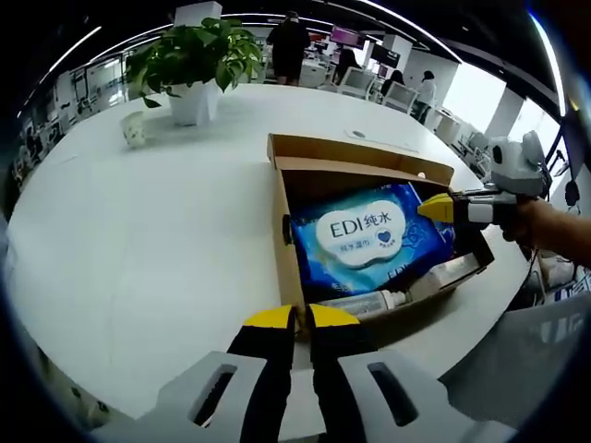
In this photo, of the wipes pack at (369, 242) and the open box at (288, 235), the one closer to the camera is the open box.
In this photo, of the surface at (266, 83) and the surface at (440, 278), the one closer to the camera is the surface at (440, 278).
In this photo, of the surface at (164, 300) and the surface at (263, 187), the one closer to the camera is the surface at (164, 300).
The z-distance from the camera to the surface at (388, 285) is 196 millimeters.
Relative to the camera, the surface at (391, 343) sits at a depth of 183 millimeters.
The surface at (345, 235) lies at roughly 212 millimeters from the camera.
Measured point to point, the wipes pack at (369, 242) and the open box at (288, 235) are 95 millimeters apart.
